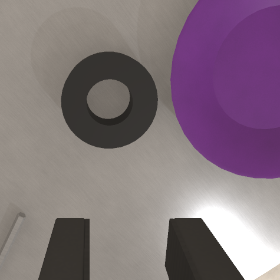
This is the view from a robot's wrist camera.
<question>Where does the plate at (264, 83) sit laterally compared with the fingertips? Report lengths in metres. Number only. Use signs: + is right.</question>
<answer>0.117</answer>
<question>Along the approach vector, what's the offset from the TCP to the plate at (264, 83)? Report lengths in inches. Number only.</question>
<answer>6.4</answer>
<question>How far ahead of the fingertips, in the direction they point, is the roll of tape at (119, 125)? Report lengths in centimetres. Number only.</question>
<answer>14.8</answer>
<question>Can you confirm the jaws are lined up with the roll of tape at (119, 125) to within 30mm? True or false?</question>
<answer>True</answer>
